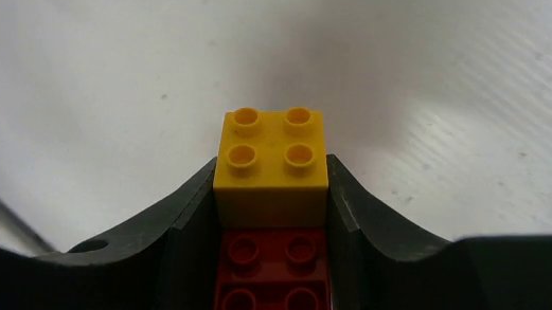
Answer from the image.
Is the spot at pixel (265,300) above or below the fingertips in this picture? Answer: Below
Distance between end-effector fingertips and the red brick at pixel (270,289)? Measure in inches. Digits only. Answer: 1.8
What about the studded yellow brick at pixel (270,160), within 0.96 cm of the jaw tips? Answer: No
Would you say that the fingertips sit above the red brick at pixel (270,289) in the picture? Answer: Yes
